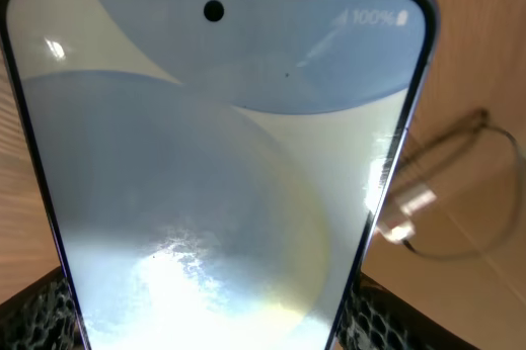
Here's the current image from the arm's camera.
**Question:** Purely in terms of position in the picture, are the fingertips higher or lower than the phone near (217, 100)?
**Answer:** Lower.

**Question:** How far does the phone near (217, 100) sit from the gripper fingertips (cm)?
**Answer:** 6 centimetres.

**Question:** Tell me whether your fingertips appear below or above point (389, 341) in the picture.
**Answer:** Above.

